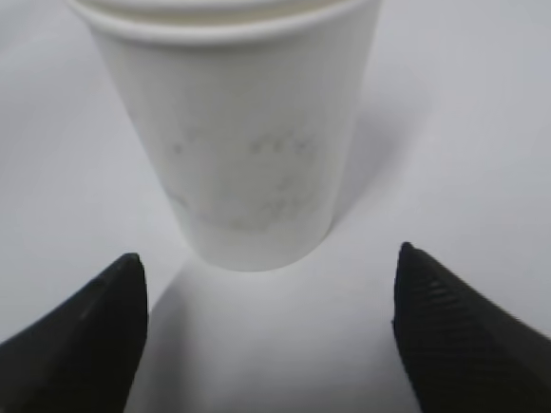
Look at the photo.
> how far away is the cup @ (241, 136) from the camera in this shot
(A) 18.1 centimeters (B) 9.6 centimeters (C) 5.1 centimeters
(B)
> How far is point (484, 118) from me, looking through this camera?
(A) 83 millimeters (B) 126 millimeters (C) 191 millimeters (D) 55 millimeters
(C)
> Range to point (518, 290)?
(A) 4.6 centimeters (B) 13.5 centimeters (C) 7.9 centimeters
(B)
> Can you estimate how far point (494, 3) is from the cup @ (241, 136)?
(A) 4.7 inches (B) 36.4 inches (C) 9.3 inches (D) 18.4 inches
(C)
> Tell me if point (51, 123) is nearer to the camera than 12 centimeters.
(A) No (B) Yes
(A)
